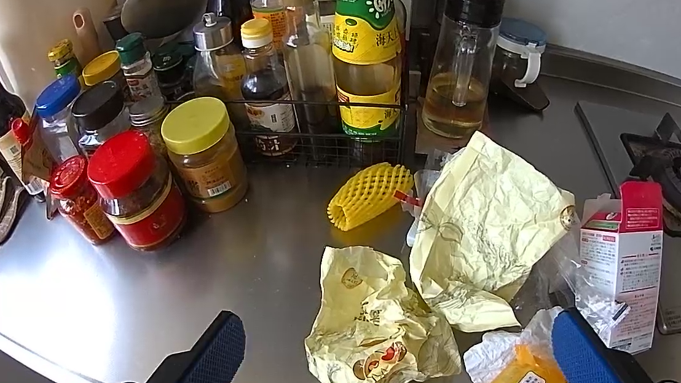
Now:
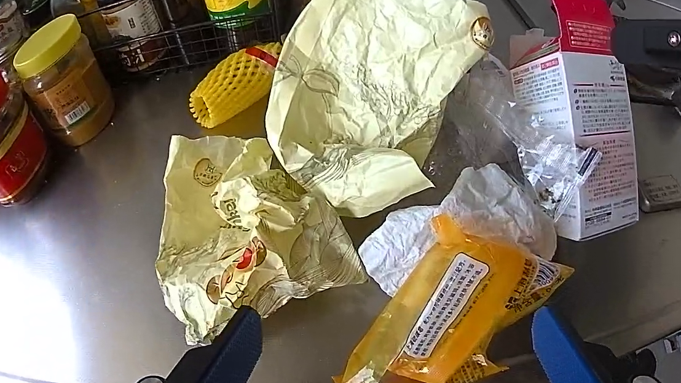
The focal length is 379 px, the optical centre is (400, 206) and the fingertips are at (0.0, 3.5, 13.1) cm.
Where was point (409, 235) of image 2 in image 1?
[498, 352]
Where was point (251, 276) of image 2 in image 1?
[393, 367]
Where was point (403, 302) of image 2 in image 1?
out of view
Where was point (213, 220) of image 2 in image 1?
[352, 314]
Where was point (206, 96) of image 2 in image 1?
[345, 207]
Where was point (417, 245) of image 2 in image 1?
[502, 358]
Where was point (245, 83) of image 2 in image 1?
[377, 200]
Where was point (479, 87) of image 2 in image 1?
[557, 248]
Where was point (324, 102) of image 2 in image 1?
[450, 248]
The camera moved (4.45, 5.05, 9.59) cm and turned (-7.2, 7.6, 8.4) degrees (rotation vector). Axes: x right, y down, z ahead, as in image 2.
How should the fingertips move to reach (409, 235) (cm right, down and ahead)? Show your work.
In image 1: (498, 352)
Lens distortion: too large to triangulate
Estimated depth ≈ 18.1 cm
Right of the camera = (x − centre x) × depth / focal length = (409 − 400) × 18.1 / 379 = 0.4 cm
Down from the camera = (y − centre y) × depth / focal length = (235 − 206) × 18.1 / 379 = 1.4 cm
From the fingertips = (right, down, depth) − fingertips = (0.4, 1.4, 18.1) − (0.0, 3.5, 13.1) = (0.4, -2.1, 5.0) cm
If I closed now, would that point be between the fingertips? no
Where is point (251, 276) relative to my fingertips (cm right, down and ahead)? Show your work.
In image 1: (393, 367)
Lens distortion: too large to triangulate
Estimated depth ≈ 16.5 cm
Right of the camera ≈ -7.0 cm
Down from the camera ≈ 3.3 cm
From the fingertips = (right, down, depth) − fingertips = (-7.0, 3.3, 16.5) − (0.0, 3.5, 13.1) = (-7.0, -0.2, 3.4) cm
If I closed now, would that point be between the fingertips? no
